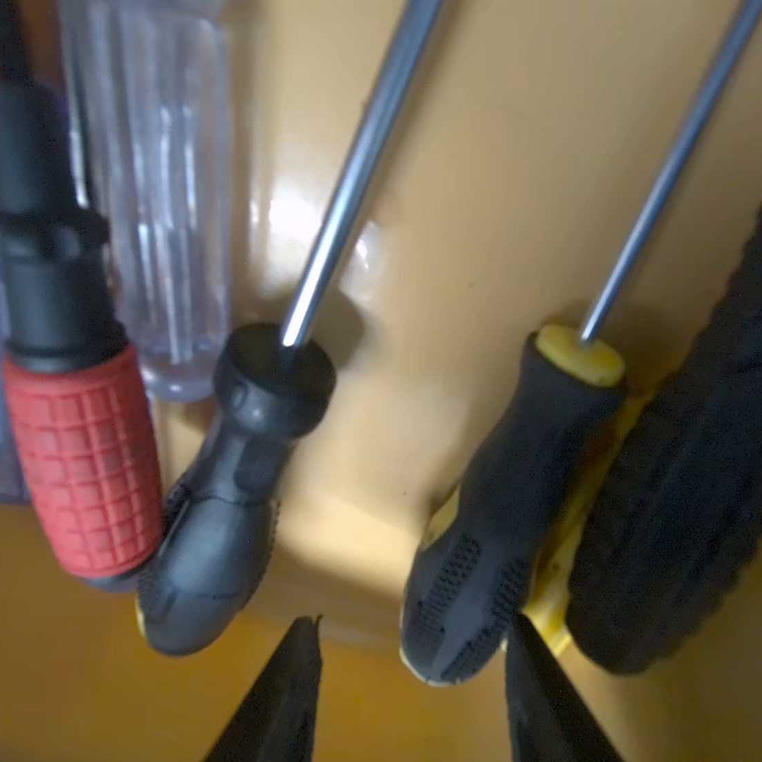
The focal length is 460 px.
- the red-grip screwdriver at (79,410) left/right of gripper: Left
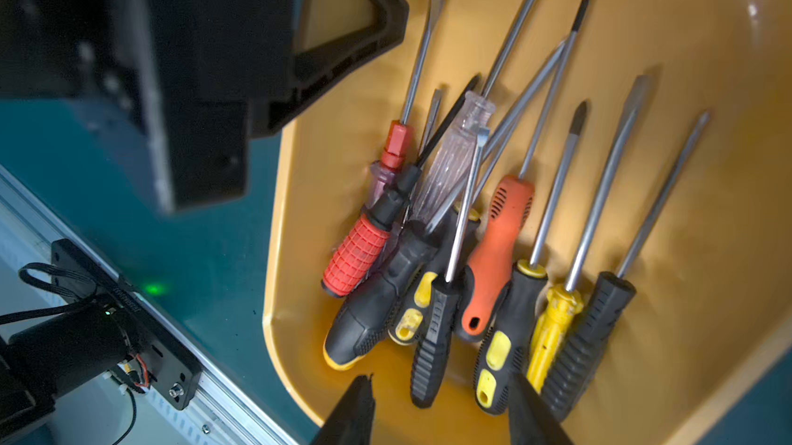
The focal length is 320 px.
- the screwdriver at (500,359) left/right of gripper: Right
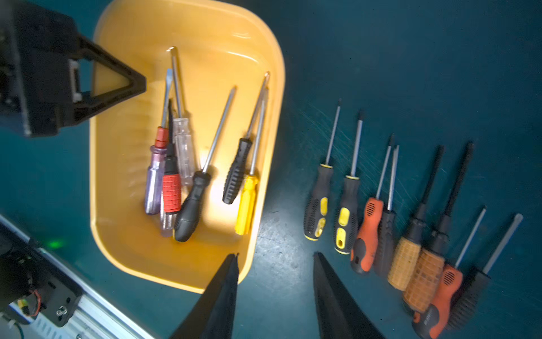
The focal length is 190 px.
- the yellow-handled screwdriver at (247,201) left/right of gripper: Left
